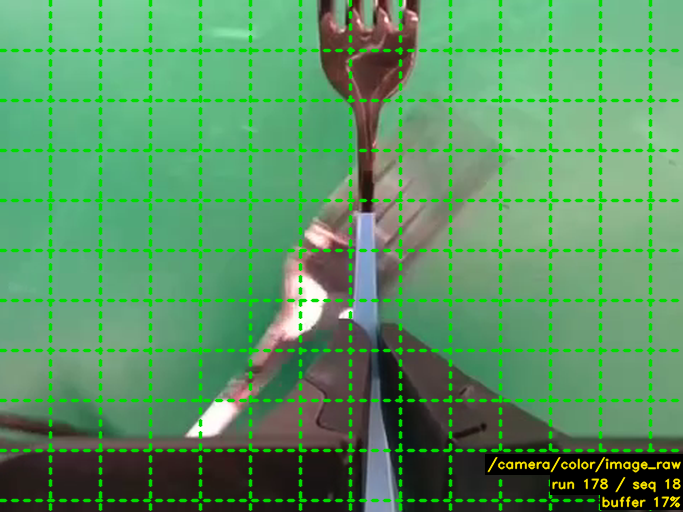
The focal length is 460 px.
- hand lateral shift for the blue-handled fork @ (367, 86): 0.2 cm left
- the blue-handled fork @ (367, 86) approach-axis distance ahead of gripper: 1.2 cm
